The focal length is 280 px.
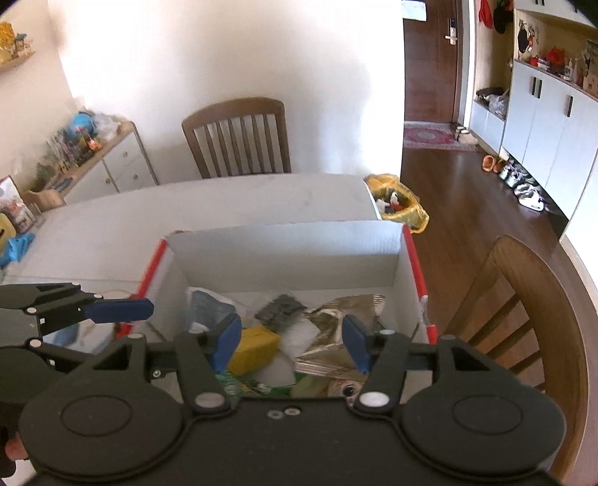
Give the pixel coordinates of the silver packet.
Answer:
(336, 337)

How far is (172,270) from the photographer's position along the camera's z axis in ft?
1.040

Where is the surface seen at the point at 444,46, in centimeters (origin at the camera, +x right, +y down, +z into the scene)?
(143.6, -198.7, 179.2)

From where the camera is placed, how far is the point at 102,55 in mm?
814

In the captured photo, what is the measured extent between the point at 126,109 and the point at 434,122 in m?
2.754

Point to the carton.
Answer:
(254, 350)

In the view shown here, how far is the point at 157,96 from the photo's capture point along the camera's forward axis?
40.19 inches

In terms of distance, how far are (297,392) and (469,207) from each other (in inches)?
69.82

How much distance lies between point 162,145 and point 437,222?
1.570 metres

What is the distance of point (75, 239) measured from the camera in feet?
1.784

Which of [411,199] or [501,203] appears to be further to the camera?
[501,203]

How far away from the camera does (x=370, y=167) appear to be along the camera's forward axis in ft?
4.164

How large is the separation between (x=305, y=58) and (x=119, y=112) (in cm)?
93.5

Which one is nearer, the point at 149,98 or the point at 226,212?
the point at 226,212

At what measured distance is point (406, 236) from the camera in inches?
10.29

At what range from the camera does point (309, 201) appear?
494mm

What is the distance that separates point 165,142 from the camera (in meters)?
1.204

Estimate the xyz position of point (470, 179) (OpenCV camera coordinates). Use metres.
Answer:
(1.345, -0.576, 1.746)

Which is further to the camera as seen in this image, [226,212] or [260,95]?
[260,95]

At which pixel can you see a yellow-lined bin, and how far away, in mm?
(396,202), 1250 mm
